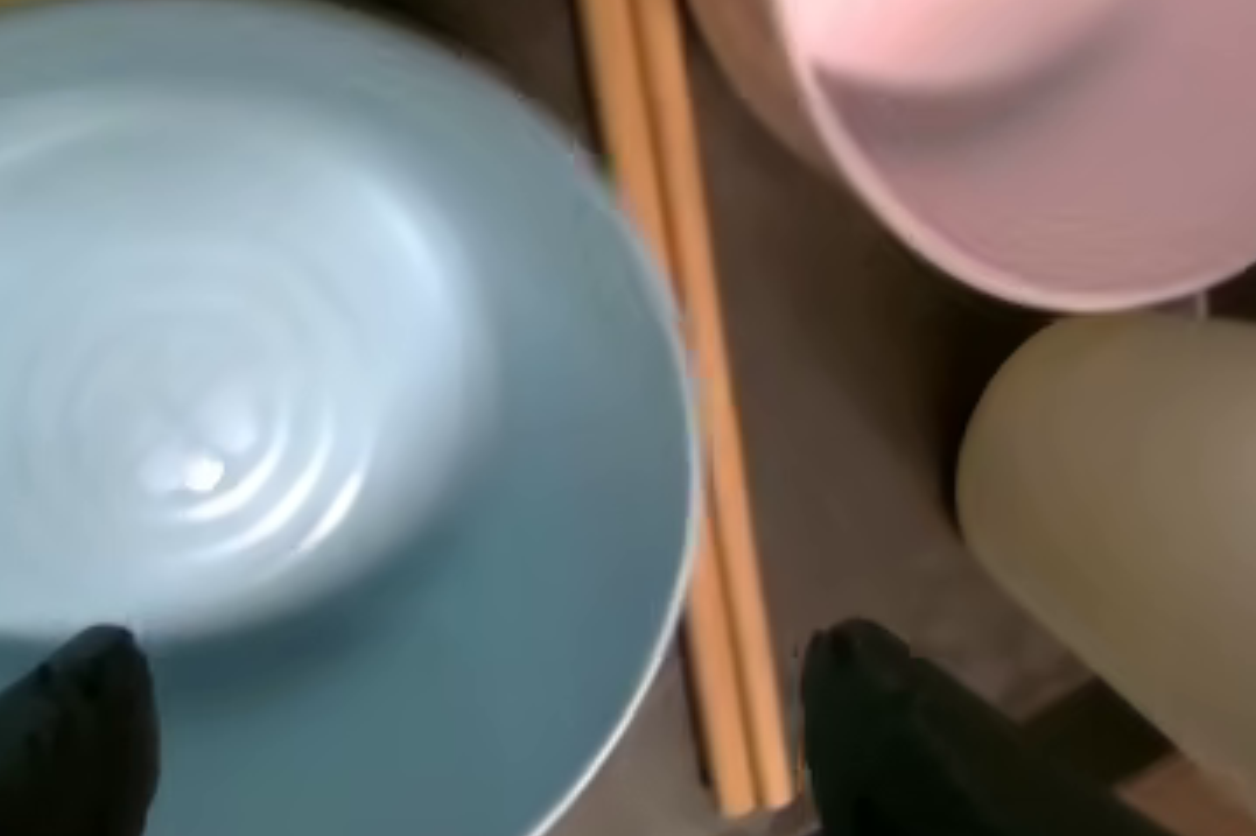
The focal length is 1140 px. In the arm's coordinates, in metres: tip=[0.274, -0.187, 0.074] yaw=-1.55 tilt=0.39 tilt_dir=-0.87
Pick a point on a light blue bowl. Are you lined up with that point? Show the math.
Light blue bowl: pixel (117, 421)
Spot straight below the gripper: (300, 395)
Offset right in the image ~ -0.027 m
Offset up in the image ~ -0.001 m
Image right, in the arm's axes = (cos(yaw), sin(yaw)) = (cos(-1.55), sin(-1.55)) = (0.021, -1.000)
Image up, in the arm's axes = (-sin(yaw), cos(yaw)) = (1.000, 0.021)
Move = offset right * image right + offset up * image up = -0.027 * (0.021, -1.000) + (-0.001) * (1.000, 0.021) = (-0.002, 0.027) m
Goal = tip + move = (0.274, -0.187) + (-0.002, 0.027) = (0.272, -0.160) m
Distance to move = sqrt((-0.002)**2 + 0.027**2) = 0.027 m
Lined up (within 0.02 m)? 0.027 >= 0.02, so no
